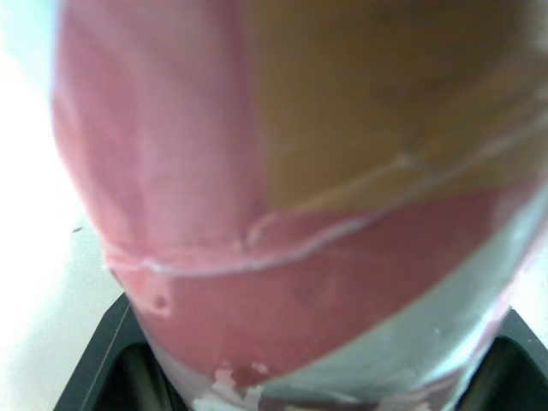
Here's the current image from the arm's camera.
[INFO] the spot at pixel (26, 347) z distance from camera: 115 mm
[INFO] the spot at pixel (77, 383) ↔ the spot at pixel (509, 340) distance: 84 mm
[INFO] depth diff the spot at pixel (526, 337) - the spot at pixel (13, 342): -50 mm
